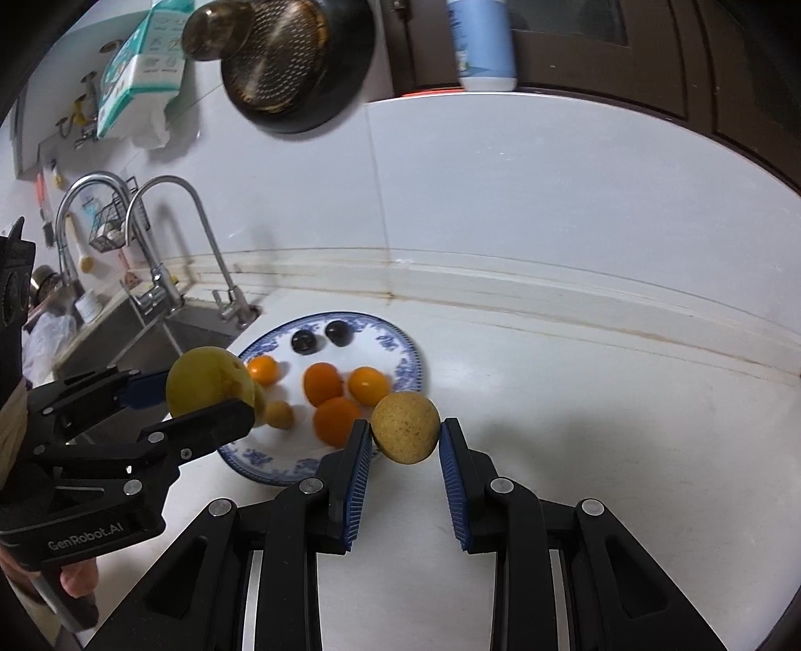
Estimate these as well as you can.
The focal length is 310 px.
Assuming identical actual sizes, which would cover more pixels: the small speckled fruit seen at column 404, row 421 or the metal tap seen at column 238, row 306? the small speckled fruit
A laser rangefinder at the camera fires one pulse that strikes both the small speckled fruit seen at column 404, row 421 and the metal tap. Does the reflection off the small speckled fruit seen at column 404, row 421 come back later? no
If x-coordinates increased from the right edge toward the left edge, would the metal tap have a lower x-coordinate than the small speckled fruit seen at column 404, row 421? no
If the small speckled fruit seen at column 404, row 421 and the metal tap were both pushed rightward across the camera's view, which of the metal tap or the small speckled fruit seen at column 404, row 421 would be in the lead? the small speckled fruit
